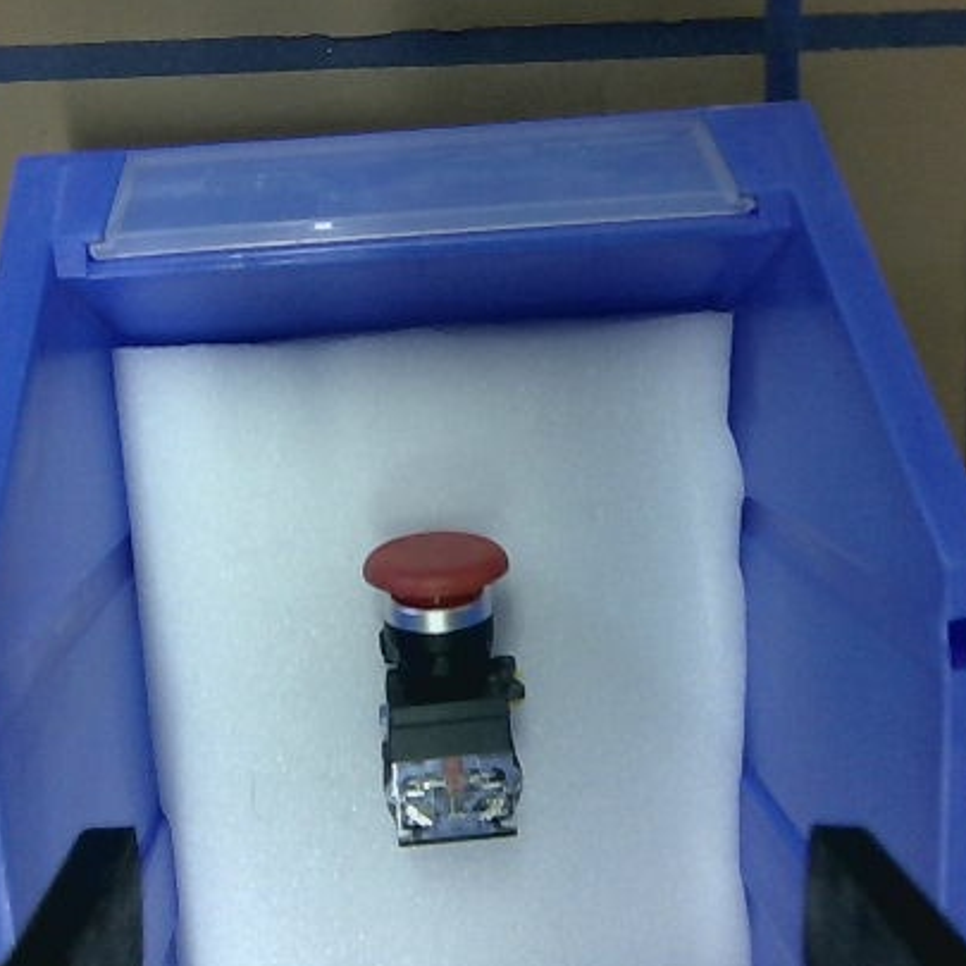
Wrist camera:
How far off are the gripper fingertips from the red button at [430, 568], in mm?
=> approx. 121 millimeters
